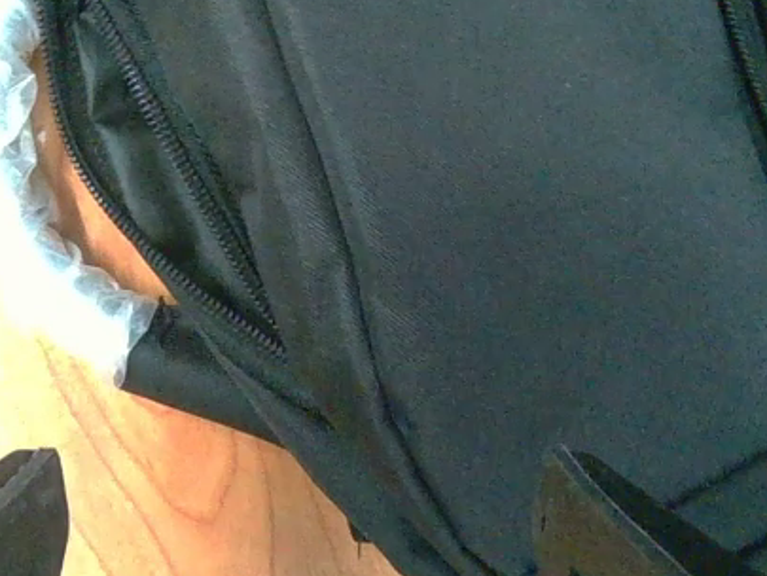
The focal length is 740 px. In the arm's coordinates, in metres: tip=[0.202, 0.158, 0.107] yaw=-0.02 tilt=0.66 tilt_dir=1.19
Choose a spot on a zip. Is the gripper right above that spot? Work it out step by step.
Zip: pixel (154, 118)
Where the gripper would land: (211, 426)
Offset right in the image ≈ -0.017 m
Offset up in the image ≈ 0.066 m
Image right, in the arm's axes = (cos(yaw), sin(yaw)) = (cos(-0.02), sin(-0.02)) = (1.000, -0.020)
Image up, in the arm's axes = (-sin(yaw), cos(yaw)) = (0.020, 1.000)
Move = offset right × image right + offset up × image up = -0.017 × (1.000, -0.020) + 0.066 × (0.020, 1.000) = (-0.016, 0.066) m
Target = tip + move = (0.202, 0.158) + (-0.016, 0.066) = (0.186, 0.224) m
Distance to move = √((-0.016)² + 0.066²) = 0.068 m
Lined up (within 0.02 m)? 0.068 ≥ 0.02, so no
